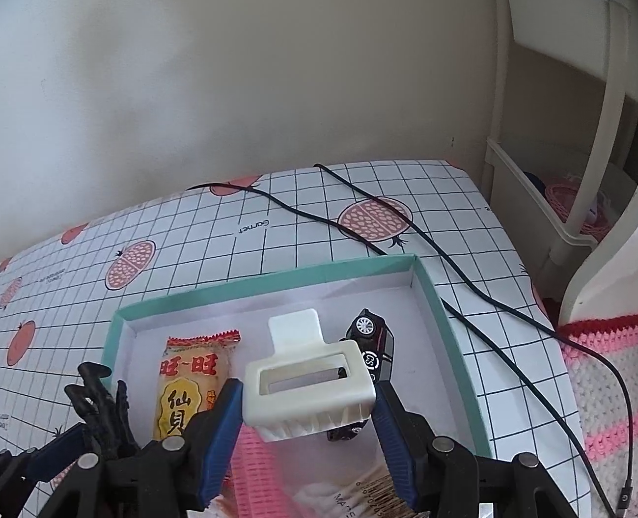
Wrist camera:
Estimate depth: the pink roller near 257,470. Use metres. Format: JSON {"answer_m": 0.112}
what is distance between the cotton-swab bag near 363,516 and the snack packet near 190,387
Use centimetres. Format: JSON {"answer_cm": 11.7}
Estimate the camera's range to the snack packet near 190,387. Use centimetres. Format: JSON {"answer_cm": 14.8}
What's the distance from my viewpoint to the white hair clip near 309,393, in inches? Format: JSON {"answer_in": 4.1}
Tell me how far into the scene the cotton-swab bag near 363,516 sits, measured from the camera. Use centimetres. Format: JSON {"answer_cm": 7.7}
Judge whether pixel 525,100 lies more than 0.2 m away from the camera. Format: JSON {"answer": true}
